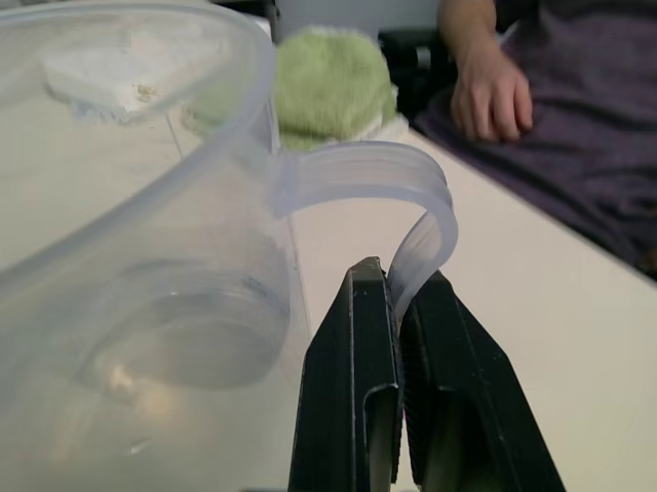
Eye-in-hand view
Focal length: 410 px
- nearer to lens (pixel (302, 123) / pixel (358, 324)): Pixel (358, 324).
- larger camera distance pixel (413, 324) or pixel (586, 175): Pixel (586, 175).
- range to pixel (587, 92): 19.4 in.
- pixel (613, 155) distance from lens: 19.0 in.
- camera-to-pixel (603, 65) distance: 18.9 in.
